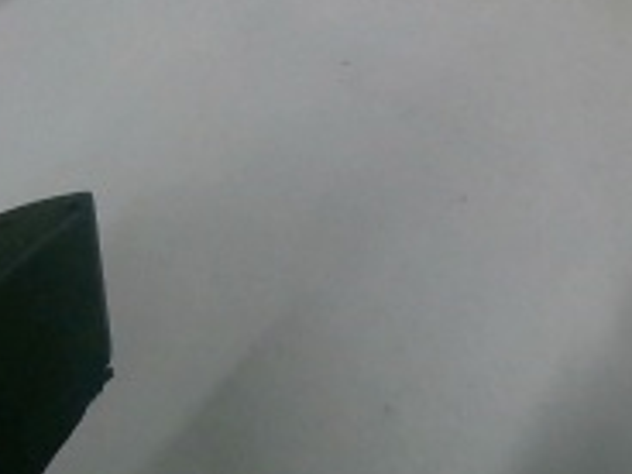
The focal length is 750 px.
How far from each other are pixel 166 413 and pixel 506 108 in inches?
3.45

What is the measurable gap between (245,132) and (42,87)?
0.042m

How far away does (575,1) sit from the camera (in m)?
0.166

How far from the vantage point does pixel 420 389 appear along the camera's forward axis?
12.3cm

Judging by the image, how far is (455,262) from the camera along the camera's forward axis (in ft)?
0.440

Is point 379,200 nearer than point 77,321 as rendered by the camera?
No

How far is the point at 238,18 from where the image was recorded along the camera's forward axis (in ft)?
0.532

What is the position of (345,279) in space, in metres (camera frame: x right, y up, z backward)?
(0.006, -0.007, -0.132)

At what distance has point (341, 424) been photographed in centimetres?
12.1

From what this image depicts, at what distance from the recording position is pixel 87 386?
0.083m

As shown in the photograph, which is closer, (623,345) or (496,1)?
(623,345)

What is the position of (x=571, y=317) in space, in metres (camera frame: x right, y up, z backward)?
(0.045, -0.014, -0.129)

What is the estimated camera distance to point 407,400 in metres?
0.122

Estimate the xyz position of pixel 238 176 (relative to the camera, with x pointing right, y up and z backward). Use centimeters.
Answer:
(-1.4, 1.2, -14.2)

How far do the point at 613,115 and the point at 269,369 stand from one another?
8.8 centimetres

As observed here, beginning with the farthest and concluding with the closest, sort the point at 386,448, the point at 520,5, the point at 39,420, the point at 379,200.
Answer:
the point at 520,5
the point at 379,200
the point at 386,448
the point at 39,420

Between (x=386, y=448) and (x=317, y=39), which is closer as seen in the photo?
(x=386, y=448)

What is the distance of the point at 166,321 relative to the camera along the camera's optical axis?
5.08 inches

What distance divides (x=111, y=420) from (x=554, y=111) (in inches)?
3.99

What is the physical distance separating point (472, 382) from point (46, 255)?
0.245 ft

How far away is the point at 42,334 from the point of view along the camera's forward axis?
0.242 feet

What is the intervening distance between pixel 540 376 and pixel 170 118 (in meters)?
0.085

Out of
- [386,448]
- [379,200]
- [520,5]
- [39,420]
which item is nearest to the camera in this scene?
[39,420]
